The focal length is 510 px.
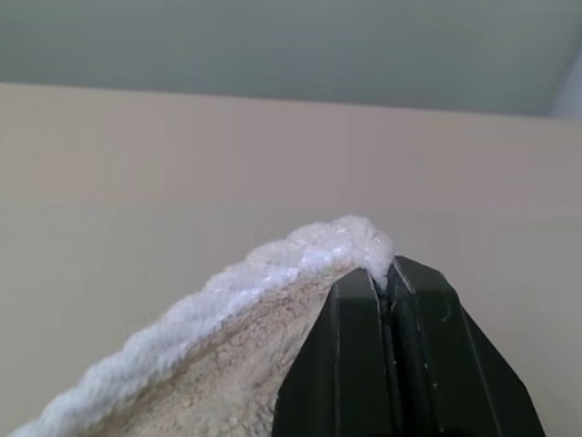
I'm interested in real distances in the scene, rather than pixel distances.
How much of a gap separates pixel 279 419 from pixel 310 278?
4.1 cm

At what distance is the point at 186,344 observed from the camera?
96 mm

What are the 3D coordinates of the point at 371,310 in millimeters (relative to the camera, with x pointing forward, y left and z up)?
(77, -12, -14)

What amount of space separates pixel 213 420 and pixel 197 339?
1.5cm

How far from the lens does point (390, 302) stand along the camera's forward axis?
8.5 centimetres

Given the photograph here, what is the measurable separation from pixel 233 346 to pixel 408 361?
0.134 feet

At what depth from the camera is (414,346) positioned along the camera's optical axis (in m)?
0.069

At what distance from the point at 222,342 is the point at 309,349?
31 mm

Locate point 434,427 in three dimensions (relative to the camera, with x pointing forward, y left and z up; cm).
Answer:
(5.8, -1.7, -2.5)

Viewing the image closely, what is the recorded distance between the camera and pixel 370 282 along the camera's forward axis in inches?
3.43

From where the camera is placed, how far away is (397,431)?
6.3cm

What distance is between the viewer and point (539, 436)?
0.059m

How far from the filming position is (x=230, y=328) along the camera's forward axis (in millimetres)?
99

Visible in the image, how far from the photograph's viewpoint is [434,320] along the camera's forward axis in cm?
7.1

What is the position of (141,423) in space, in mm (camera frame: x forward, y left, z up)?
(91, 27, -37)

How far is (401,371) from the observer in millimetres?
71

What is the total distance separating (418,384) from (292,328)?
0.039 meters
